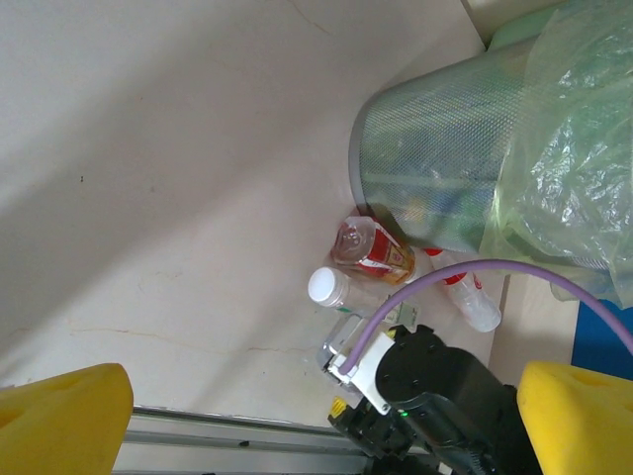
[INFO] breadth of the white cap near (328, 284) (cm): 3.9
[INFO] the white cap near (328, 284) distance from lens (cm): 39.7
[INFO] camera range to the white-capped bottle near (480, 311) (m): 0.627
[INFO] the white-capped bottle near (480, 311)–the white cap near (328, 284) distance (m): 0.349
